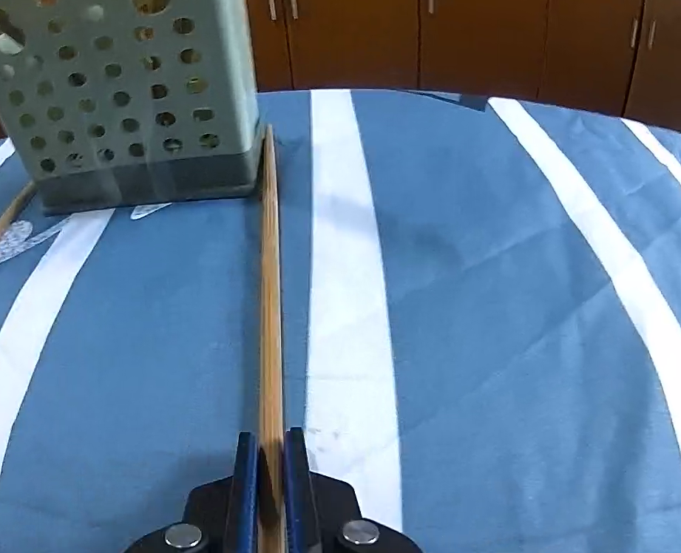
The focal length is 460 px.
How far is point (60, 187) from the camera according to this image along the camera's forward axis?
0.210 metres

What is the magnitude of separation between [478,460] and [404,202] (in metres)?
0.127

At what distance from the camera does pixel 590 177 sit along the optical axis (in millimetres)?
246

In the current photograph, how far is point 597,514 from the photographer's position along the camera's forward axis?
108 mm

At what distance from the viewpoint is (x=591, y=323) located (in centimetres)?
16.2

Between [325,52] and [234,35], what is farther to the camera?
[325,52]

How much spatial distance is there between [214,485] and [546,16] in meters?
1.522

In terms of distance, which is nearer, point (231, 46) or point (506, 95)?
point (231, 46)

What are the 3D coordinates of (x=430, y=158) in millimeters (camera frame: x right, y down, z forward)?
(51, -66, 247)

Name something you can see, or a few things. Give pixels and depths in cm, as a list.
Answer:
- green perforated utensil holder [117, 73]: 16.9 cm

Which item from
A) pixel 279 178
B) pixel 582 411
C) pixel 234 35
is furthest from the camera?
pixel 279 178

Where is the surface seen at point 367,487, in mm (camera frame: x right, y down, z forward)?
(9, 58, 118)

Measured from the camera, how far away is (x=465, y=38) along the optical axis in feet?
3.970

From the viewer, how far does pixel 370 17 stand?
3.791 ft

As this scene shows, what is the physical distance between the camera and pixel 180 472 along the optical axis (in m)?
0.119

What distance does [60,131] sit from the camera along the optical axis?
187mm

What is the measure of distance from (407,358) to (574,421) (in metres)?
0.062

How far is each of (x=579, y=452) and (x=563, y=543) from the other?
0.031m
